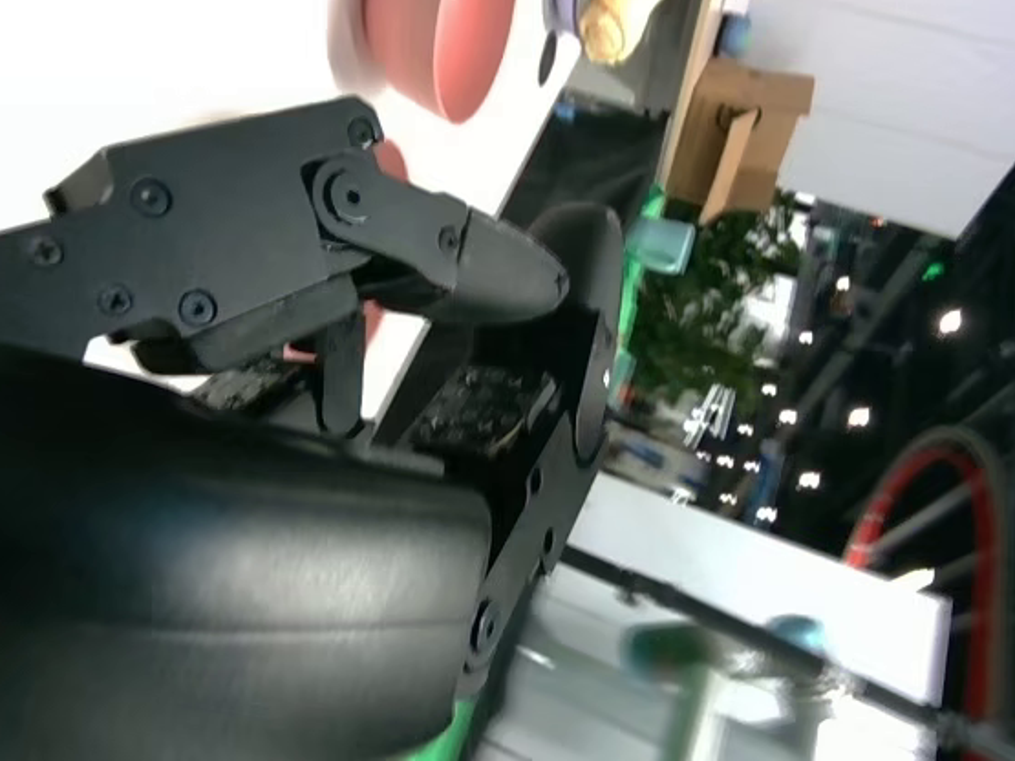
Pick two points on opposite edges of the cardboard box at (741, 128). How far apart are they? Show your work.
Actual size ≈ 37.7 cm
Edges: (712, 218), (760, 72)
Size in the image = √((760 − 712)² + (218 − 72)²) = 154 px
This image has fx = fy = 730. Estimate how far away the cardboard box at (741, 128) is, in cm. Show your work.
Depth = focal length × actual size ÷ size in the image = 730 × 37.7 ÷ 154 = 178.7 cm
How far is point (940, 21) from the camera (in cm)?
172.7
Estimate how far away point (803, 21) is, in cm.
181.3
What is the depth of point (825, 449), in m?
5.21
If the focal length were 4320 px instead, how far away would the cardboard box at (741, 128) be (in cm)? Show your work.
Depth = focal length × actual size ÷ size in the image = 4320 × 37.7 ÷ 154 = 1057.6 cm
